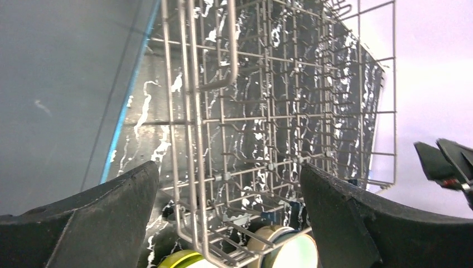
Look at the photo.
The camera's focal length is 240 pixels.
Question: Does aligning the hand with the tan bowl at (x=270, y=231) involve moving right?
Answer: Yep.

Question: The glossy mint bowl at (x=298, y=253) within 690 mm of the fingers' ends?
Answer: Yep.

Question: How far past the fingertips, in the pointing direction, is the tan bowl at (x=270, y=231)? Answer in a sentence.
Answer: The approach depth from the fingertips to the tan bowl at (x=270, y=231) is about 60 mm.

